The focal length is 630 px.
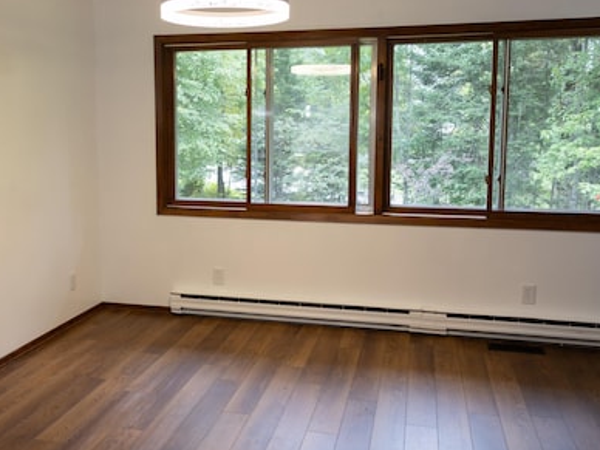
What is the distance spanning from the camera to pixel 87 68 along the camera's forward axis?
15.2 ft

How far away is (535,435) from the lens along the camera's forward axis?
3.18m

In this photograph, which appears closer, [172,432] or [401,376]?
[172,432]

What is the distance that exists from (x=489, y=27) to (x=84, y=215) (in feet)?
10.5

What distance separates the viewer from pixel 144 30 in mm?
4651

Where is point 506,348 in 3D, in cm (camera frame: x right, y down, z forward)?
(135, 81, 436)

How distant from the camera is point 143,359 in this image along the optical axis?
3.94 m

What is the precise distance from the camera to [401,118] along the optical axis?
455 centimetres

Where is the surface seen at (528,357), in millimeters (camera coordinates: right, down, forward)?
(1433, 840, 4214)

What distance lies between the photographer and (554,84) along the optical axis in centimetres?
433

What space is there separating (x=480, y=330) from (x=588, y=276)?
776 millimetres

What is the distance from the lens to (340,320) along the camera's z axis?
4665mm

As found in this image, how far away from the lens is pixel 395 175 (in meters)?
4.62

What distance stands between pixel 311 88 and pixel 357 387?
216cm

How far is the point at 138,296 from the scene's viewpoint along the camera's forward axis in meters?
4.98

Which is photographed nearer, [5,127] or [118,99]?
[5,127]

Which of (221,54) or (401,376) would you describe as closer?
(401,376)

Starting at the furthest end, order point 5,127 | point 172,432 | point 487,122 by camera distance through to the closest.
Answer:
point 487,122 → point 5,127 → point 172,432

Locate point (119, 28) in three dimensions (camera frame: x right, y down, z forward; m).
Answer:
(-1.39, -1.52, 4.68)

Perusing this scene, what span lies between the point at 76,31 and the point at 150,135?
0.94 meters

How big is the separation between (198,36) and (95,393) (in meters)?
2.67

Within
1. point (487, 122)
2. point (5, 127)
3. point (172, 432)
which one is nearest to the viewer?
point (172, 432)

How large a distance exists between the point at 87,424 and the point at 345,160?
8.44 ft
